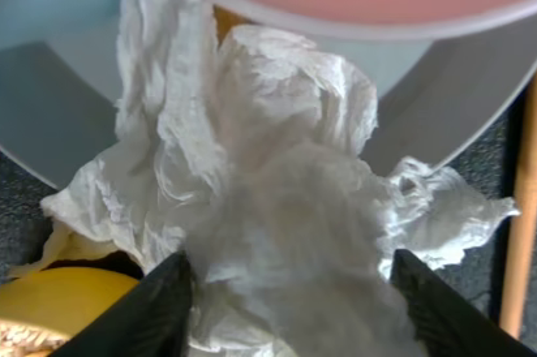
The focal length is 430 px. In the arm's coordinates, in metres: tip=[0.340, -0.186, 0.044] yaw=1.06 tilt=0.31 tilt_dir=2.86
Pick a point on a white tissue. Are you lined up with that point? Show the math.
White tissue: at (233, 180)
Going straight down, the gripper lands at: (290, 273)
Error right in the image ≈ -0.012 m
Error up in the image ≈ 0.022 m
Image right, in the arm's axes = (cos(yaw), sin(yaw)) = (cos(1.06), sin(1.06)) = (0.489, 0.872)
Image up, in the arm's axes = (-sin(yaw), cos(yaw)) = (-0.872, 0.489)
Move = error right · image right + error up · image up = -0.012 · (0.489, 0.872) + 0.022 · (-0.872, 0.489) = (-0.025, 0.000) m
Target = tip + move = (0.340, -0.186) + (-0.025, 0.000) = (0.315, -0.186) m
Distance to move = √((-0.025)² + 0.000²) = 0.025 m
Lined up (within 0.02 m)? 0.025 ≥ 0.02, so no
